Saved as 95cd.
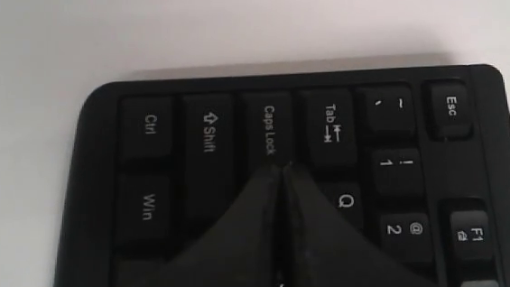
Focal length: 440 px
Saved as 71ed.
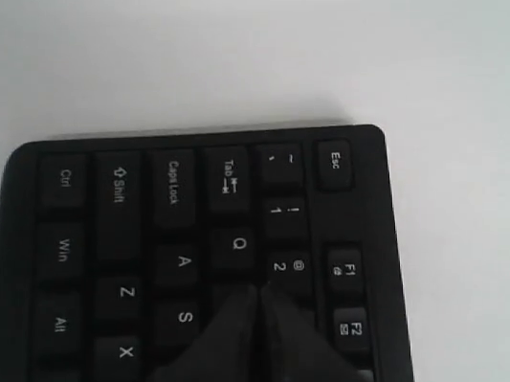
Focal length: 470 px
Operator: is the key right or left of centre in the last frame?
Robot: left
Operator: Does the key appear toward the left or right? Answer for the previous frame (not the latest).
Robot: left
